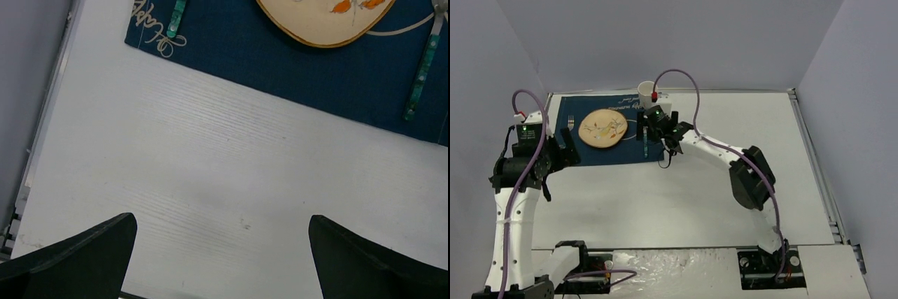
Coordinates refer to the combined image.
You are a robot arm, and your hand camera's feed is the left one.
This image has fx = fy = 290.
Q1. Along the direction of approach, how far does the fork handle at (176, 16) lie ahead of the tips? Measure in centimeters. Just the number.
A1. 31.0

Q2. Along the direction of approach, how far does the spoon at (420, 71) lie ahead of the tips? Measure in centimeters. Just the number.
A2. 28.4

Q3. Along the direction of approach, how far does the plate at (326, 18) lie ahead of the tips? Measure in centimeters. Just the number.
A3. 31.8

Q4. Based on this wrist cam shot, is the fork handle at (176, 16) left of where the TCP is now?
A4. yep

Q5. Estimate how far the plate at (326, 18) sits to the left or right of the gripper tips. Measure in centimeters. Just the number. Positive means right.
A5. 12.3

